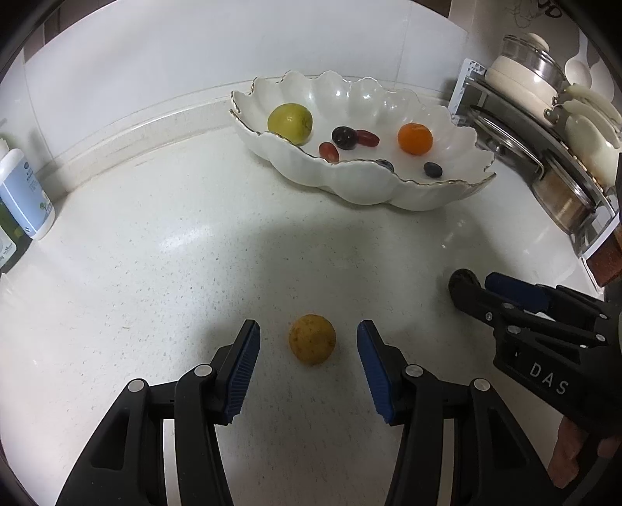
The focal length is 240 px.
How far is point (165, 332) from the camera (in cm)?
13.3
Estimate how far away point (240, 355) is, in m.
0.09
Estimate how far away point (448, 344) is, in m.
0.14
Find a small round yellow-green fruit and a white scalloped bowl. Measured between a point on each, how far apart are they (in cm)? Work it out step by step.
Small round yellow-green fruit: at (311, 332), depth ~ 12.1 cm
White scalloped bowl: at (335, 101), depth ~ 28.5 cm
Offset across the image ~ 27.3 cm
Depth offset = 28.5 - 12.1 = 16.4 cm
Distance = sqrt(offset across the image**2 + depth offset**2) = sqrt(27.3**2 + 16.4**2) = 31.8 cm
